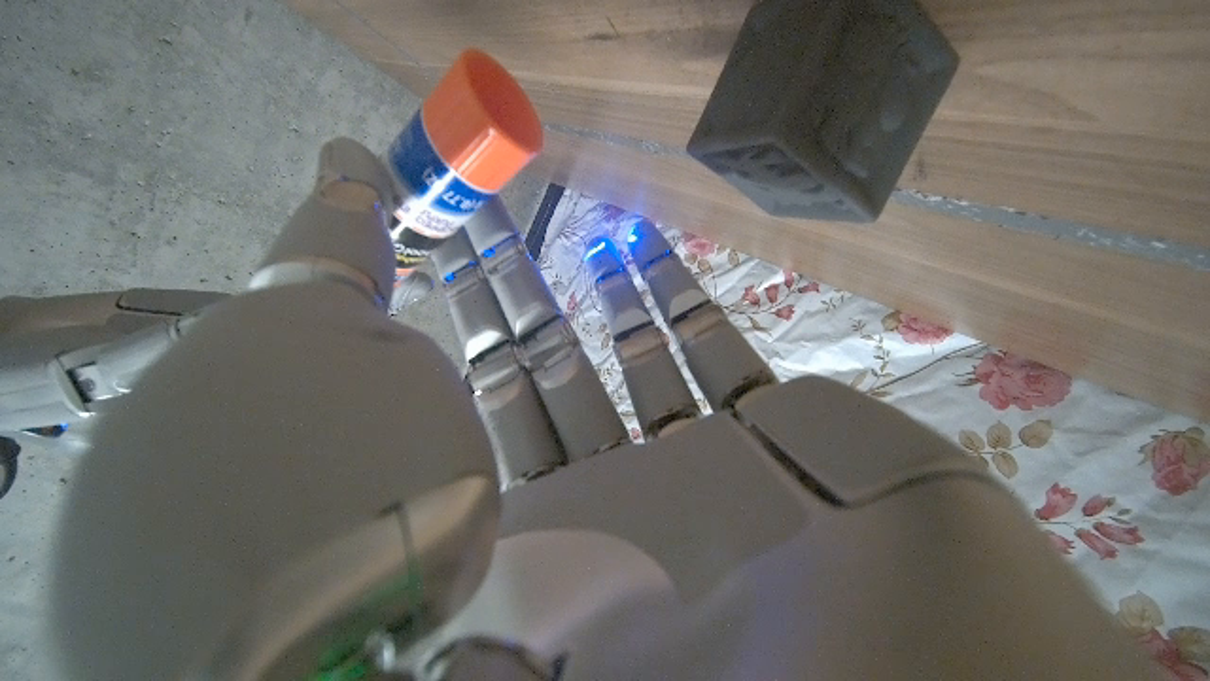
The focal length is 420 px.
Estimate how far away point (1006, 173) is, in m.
0.176
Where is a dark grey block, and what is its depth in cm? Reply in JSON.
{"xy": [821, 95], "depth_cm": 12.8}
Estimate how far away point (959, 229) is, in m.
0.235
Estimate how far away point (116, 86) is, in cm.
50.8
